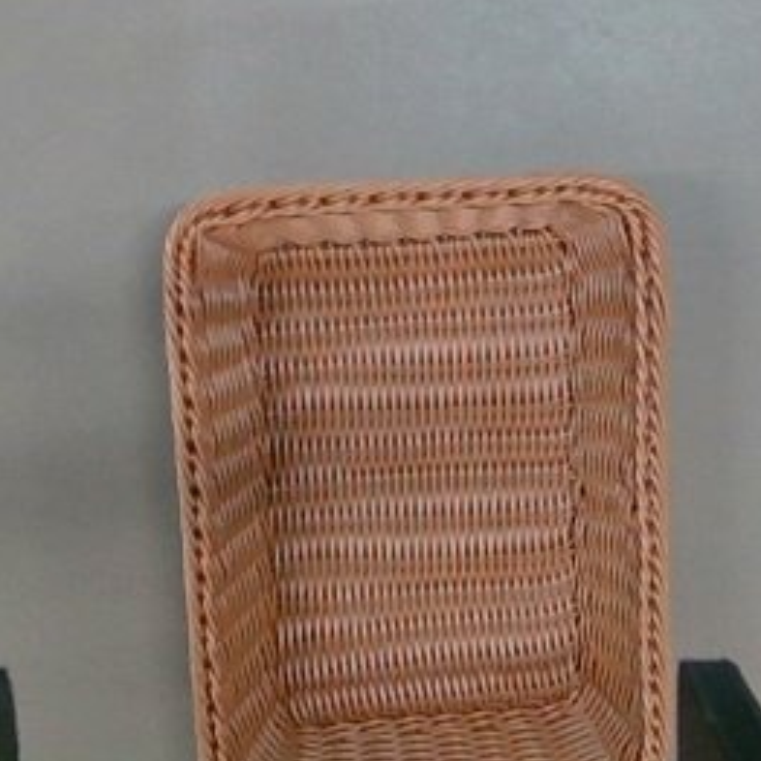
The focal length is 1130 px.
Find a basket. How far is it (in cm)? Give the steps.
Location: (419, 370)
Opposite edges: (184, 518), (663, 496)
Size in the image = √((663 − 184)² + (518 − 496)²) = 480 px
Actual size ≈ 24.0 cm
Depth = focal length × actual size ÷ size in the image = 1130 × 24.0 ÷ 480 = 56.5 cm
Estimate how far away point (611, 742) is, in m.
0.605
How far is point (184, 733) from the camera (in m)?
0.639
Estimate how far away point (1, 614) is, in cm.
63.0
